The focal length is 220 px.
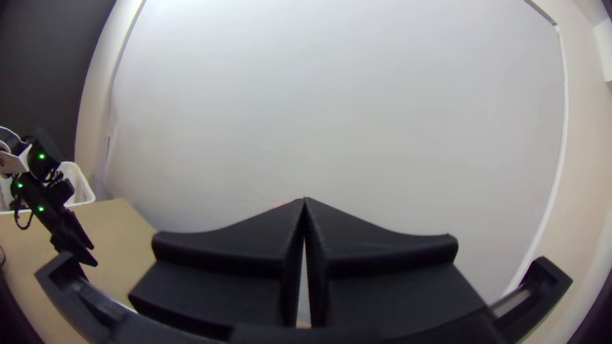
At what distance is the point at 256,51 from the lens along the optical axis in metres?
0.574

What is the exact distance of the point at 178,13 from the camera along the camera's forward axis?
658 mm

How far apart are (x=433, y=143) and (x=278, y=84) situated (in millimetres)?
421

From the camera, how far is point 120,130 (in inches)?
28.90

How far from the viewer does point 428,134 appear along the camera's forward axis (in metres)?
0.468

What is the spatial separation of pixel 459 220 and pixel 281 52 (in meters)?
0.656

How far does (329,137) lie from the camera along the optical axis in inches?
20.85

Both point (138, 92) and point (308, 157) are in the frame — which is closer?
point (308, 157)

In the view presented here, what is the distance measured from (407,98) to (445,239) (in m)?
0.506

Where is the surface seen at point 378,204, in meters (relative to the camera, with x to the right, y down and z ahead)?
(0.175, 0.144, 0.503)

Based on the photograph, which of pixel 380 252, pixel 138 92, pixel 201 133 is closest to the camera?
pixel 380 252

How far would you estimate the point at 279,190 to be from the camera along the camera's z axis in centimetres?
56.5

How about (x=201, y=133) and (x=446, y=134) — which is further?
(x=201, y=133)

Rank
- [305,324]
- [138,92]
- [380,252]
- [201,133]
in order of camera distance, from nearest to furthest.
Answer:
[380,252] < [305,324] < [201,133] < [138,92]

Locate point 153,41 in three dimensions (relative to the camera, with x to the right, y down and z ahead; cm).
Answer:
(-65.5, -45.2, 69.0)

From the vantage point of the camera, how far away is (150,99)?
0.682 m

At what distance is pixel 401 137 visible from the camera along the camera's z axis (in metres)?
0.487

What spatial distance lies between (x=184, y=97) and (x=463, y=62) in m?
0.843

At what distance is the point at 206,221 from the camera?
0.624 metres

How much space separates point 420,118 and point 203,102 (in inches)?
24.29

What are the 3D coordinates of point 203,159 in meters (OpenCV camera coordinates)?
(-0.316, 0.041, 0.621)

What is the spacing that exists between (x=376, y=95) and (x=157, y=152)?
75.3cm

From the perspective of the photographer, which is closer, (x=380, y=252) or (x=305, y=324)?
(x=380, y=252)
